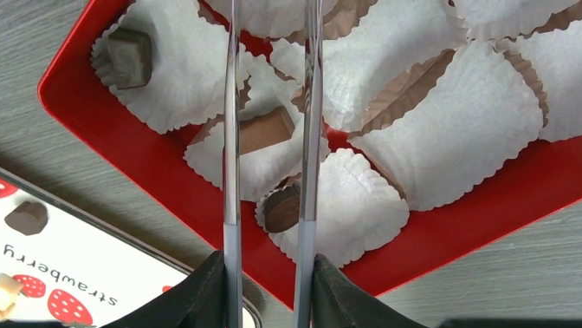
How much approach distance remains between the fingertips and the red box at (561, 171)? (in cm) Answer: Roughly 4.7 centimetres ahead of the tips.
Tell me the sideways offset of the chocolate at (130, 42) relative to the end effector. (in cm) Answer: For the chocolate at (130, 42): 6.9 centimetres left.
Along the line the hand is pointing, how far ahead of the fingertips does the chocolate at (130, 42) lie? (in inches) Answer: Close to 4.1 inches.
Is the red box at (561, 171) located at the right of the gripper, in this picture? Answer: yes
